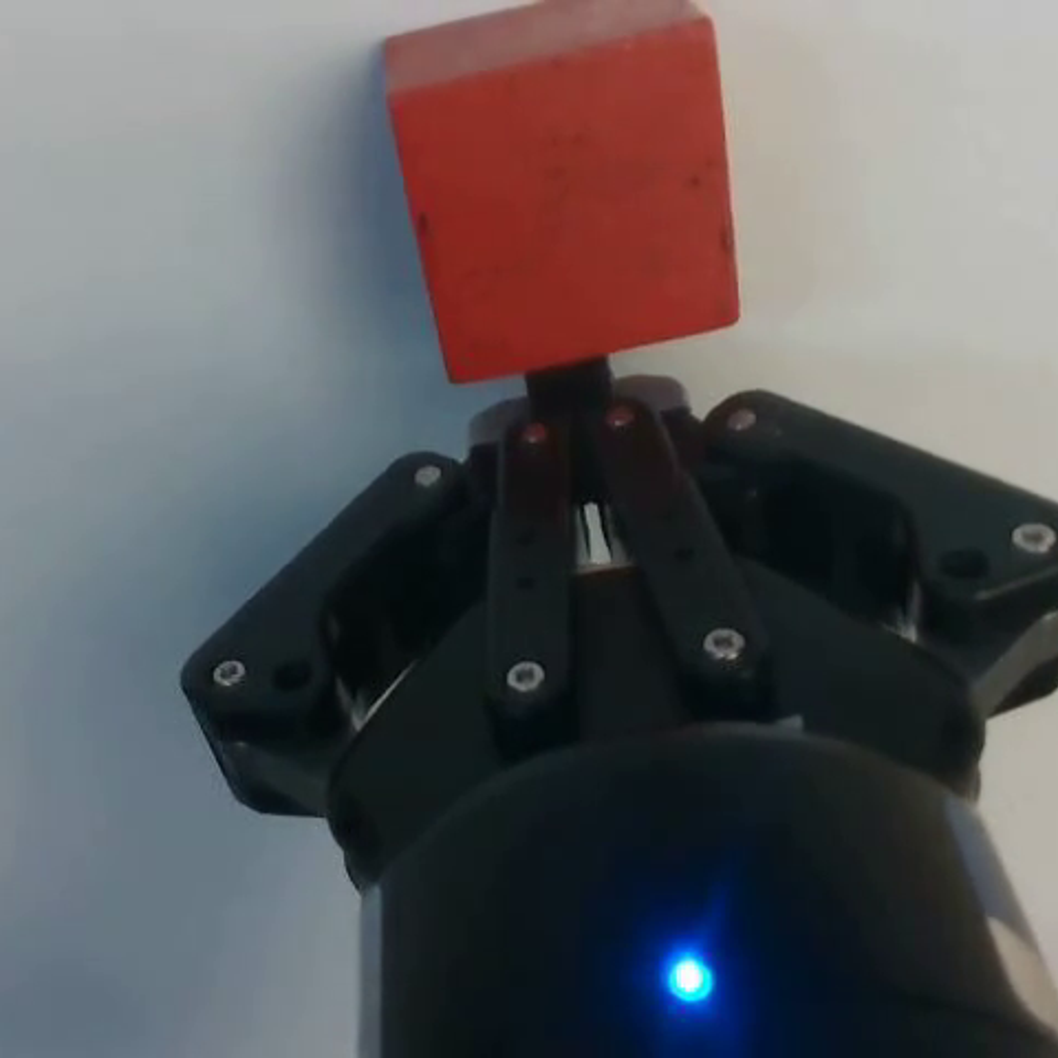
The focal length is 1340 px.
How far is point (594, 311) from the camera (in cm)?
20.4
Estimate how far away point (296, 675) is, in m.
0.17
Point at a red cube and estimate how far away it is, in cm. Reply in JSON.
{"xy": [558, 122], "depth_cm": 19.1}
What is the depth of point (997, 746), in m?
0.34
